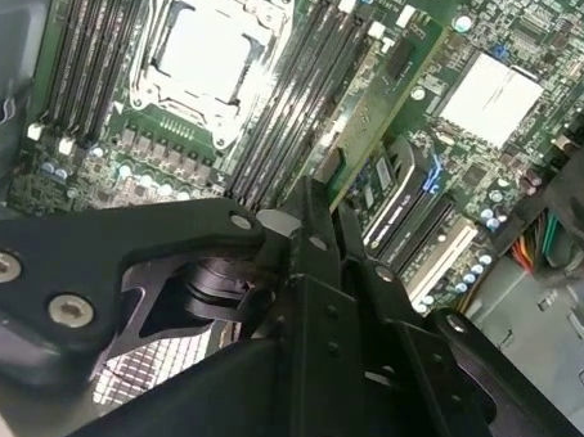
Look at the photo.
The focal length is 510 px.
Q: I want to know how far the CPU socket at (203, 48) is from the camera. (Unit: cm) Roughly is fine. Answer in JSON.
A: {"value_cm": 29}
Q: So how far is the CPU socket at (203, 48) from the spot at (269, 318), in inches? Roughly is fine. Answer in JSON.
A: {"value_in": 9}
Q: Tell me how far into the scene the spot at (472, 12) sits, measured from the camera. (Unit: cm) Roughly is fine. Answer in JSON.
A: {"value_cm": 28}
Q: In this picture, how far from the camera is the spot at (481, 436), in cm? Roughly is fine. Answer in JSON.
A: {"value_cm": 8}
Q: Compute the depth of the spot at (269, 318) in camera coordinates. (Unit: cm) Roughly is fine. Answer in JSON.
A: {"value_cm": 10}
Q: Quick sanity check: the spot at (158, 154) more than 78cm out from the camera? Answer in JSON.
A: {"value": false}
